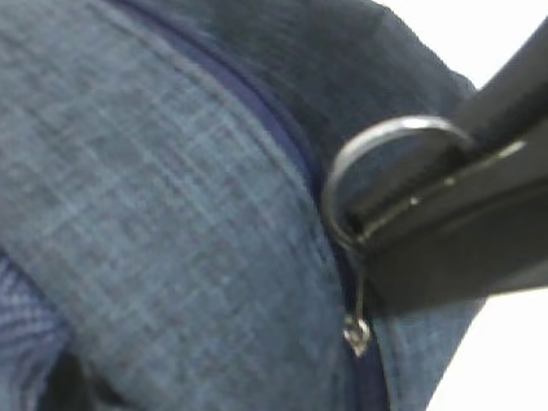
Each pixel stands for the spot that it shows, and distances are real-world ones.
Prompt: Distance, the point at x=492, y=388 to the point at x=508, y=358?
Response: 0.020 m.

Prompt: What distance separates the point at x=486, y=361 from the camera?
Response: 0.327 m.

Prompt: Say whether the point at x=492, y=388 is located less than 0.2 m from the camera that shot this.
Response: No.

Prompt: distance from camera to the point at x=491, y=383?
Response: 0.320 m.

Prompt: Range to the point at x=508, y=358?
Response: 0.329 m.

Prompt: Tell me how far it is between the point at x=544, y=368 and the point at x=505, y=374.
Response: 0.022 m.

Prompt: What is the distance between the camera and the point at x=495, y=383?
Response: 0.320 m.

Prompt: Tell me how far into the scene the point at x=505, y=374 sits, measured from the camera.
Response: 0.324 m.

